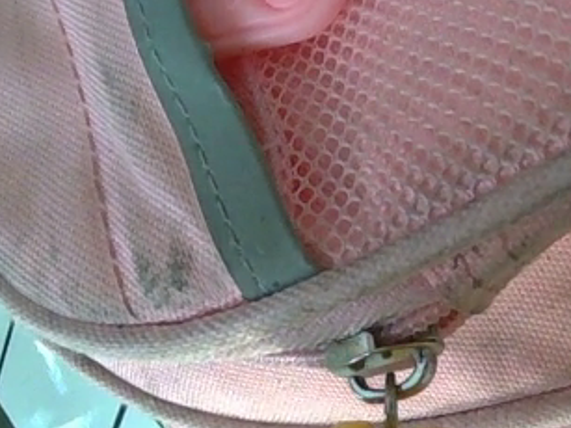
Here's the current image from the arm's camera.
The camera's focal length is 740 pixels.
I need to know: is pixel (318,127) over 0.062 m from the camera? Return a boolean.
True

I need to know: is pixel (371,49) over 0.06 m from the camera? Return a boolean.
True

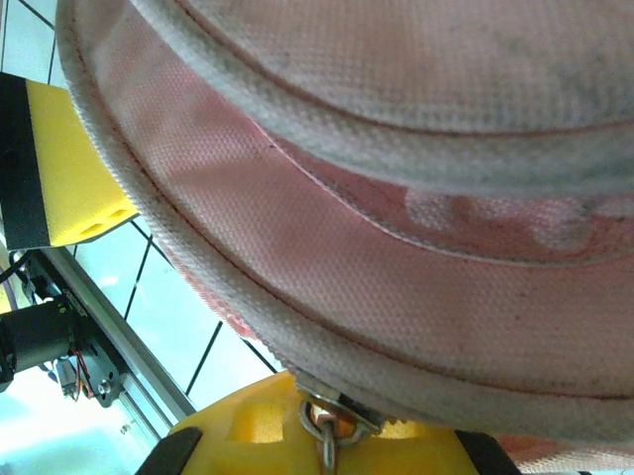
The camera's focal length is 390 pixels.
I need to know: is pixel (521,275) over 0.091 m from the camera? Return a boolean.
False

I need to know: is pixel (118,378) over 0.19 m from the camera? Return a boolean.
True

